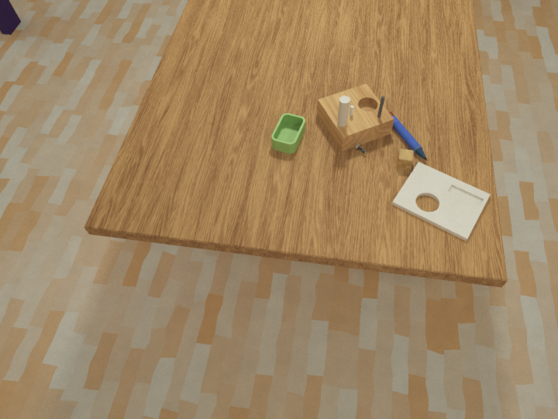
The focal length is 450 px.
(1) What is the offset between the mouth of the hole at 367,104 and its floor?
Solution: about 1.8 centimeters
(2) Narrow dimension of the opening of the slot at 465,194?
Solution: about 1.8 centimeters
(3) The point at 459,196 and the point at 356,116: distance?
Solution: about 25.5 centimeters
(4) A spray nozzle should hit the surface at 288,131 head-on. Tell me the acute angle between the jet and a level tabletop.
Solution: about 90 deg
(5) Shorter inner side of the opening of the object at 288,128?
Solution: about 4.3 centimeters
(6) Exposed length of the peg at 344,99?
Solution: about 6.3 centimeters
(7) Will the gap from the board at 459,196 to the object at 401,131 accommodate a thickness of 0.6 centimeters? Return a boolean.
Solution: true
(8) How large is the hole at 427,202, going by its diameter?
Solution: about 4.3 centimeters
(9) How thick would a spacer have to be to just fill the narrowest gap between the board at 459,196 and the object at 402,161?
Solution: about 0.7 centimeters
